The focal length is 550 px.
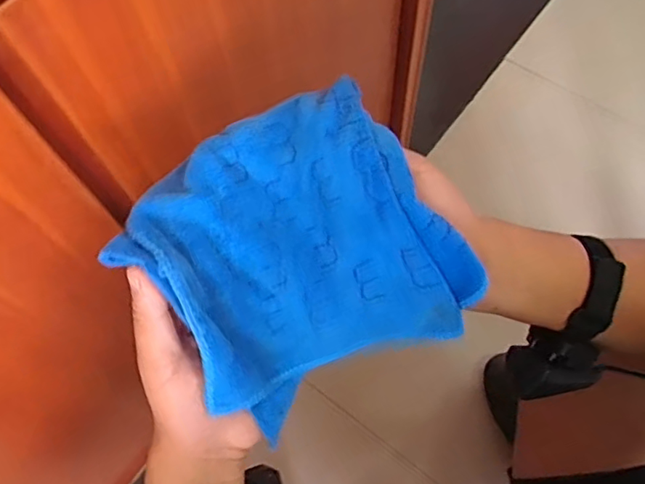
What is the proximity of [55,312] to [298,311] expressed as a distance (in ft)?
0.734

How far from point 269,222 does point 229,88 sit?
0.178 meters

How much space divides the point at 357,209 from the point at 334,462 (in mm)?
637

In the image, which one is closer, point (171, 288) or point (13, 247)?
point (171, 288)

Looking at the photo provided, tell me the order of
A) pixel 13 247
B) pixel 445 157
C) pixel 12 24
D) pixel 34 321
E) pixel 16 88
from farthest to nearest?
pixel 445 157 → pixel 34 321 → pixel 13 247 → pixel 16 88 → pixel 12 24

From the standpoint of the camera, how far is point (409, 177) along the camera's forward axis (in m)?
0.321

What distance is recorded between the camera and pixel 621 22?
3.673 ft

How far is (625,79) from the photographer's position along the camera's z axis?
1.074 m

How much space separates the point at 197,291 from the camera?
0.316m

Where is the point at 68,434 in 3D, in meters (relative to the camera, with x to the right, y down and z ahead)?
(-0.281, 0.213, 0.610)

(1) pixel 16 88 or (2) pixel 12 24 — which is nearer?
(2) pixel 12 24

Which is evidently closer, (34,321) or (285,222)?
(285,222)

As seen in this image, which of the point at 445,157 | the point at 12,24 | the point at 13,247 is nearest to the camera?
the point at 12,24

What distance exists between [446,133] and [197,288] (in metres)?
0.992

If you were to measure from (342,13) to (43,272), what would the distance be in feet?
1.185

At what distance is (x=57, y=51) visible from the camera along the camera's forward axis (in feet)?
1.001

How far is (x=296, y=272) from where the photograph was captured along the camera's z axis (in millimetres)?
335

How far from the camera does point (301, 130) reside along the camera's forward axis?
1.101ft

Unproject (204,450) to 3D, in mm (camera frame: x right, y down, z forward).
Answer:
(-72, 126, 334)

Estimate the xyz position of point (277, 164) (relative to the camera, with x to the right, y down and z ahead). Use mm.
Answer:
(-28, -48, 340)

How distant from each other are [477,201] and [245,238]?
1024 mm

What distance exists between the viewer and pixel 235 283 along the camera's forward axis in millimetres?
334

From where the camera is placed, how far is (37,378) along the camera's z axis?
482 millimetres
